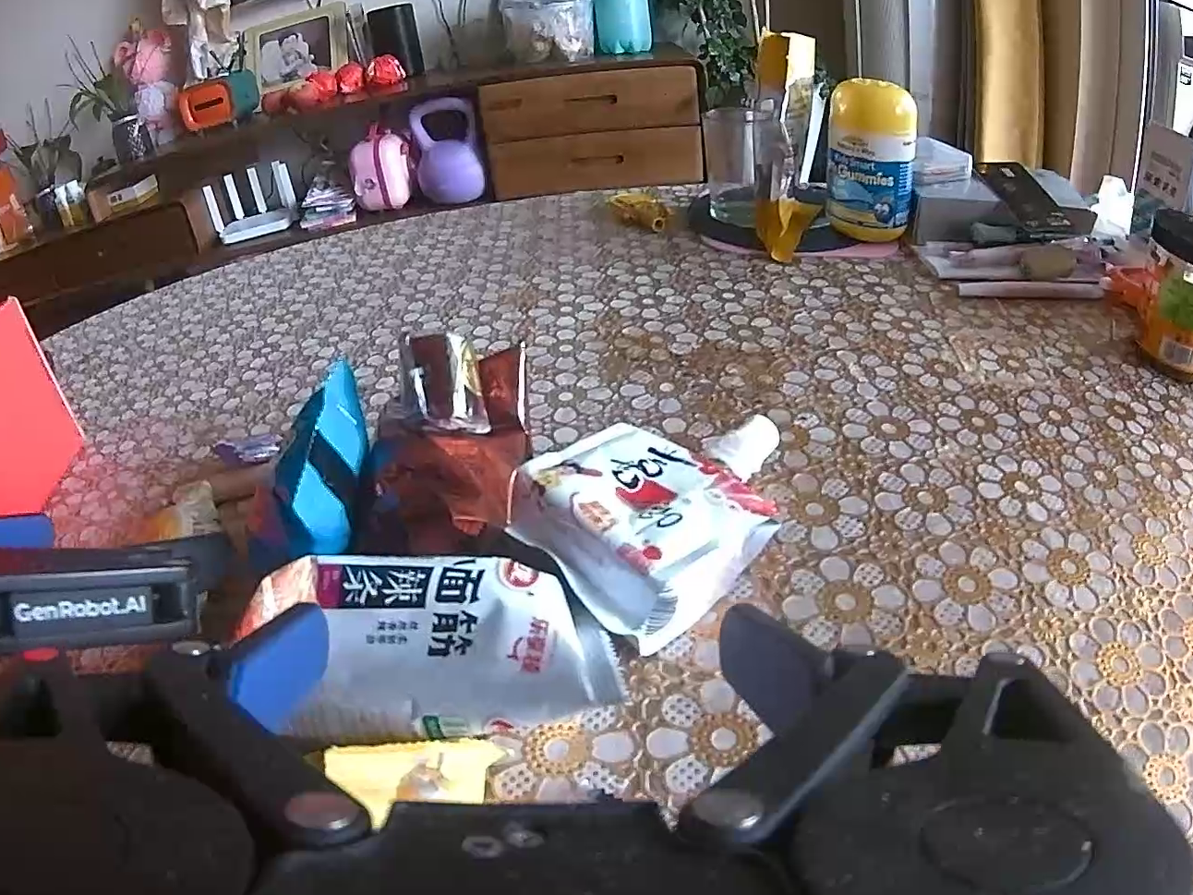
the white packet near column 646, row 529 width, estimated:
7 centimetres
